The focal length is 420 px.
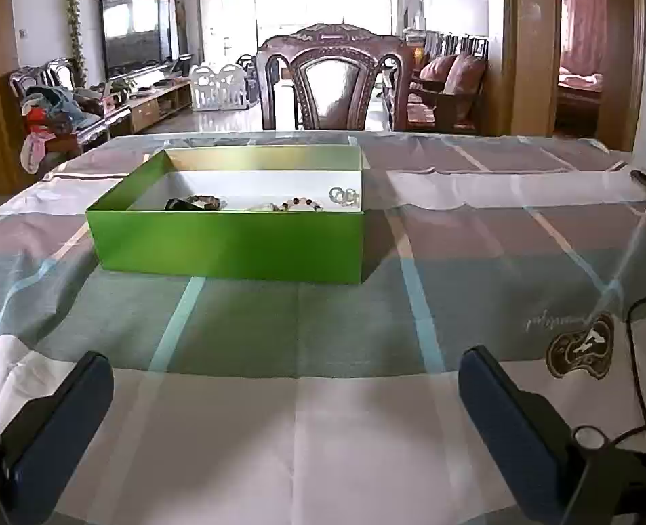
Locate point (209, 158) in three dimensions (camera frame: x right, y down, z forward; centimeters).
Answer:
(-15.2, -14.0, 53.8)

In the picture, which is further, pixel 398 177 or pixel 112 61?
pixel 112 61

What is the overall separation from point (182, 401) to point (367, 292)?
0.621ft

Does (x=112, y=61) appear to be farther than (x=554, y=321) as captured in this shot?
Yes

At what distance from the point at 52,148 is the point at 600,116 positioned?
14.234 feet

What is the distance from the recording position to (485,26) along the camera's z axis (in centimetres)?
246.0

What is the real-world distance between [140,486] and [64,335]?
176mm

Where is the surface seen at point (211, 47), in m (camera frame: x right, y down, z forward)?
(-1.569, -3.074, 5.266)

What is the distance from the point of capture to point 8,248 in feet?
1.463

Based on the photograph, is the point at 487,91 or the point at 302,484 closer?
the point at 302,484

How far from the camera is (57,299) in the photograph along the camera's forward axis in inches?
13.99

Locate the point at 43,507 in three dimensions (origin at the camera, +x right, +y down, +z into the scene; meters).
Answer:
(-0.056, 0.053, 0.061)

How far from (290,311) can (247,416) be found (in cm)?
11.3

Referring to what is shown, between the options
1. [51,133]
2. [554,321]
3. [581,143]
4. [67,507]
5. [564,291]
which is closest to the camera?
[67,507]

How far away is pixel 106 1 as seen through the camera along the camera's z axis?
3.329 meters

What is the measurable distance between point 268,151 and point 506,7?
6.776 ft

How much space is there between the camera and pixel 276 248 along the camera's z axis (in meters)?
0.371

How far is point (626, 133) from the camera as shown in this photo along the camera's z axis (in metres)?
2.397

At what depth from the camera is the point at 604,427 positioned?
22.8 centimetres

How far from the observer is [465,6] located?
2.855 metres

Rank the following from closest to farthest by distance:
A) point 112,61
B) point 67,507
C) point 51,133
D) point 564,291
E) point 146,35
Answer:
point 67,507 < point 564,291 < point 51,133 < point 112,61 < point 146,35

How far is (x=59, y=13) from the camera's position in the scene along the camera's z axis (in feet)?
9.121

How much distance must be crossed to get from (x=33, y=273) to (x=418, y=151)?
646 millimetres
